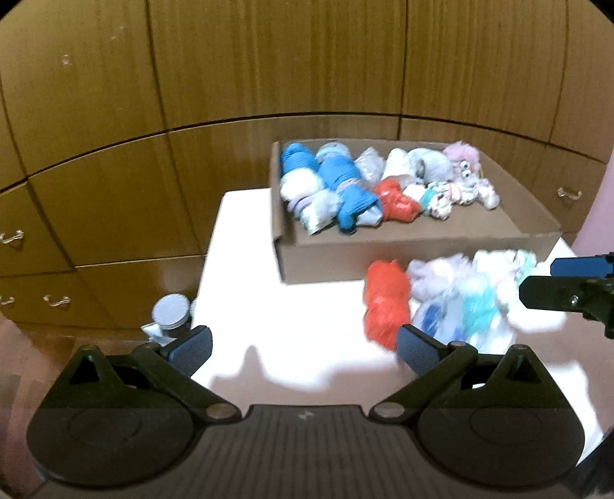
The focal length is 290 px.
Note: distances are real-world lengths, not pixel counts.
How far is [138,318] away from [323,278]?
595mm

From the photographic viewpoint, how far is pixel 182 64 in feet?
0.929

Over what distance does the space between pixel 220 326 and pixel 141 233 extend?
0.354m

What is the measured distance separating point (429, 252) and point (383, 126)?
23.4 cm

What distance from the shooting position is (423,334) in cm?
11.7

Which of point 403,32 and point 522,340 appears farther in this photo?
point 403,32

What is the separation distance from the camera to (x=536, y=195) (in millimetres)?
450

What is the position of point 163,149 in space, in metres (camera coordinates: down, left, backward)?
(-0.162, 0.209, -0.360)

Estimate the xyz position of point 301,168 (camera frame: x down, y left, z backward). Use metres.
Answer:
(-0.090, 0.004, -0.276)

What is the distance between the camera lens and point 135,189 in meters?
0.396

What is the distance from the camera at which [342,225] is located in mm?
270

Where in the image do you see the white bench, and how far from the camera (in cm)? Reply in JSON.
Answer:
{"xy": [292, 307], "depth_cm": 21.6}

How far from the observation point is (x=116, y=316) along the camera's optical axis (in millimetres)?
607

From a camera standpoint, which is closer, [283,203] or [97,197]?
[283,203]

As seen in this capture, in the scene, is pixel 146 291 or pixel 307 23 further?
pixel 146 291

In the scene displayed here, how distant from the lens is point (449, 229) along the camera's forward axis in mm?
282

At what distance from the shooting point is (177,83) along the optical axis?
0.984ft

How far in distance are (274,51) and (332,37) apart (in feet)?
0.249
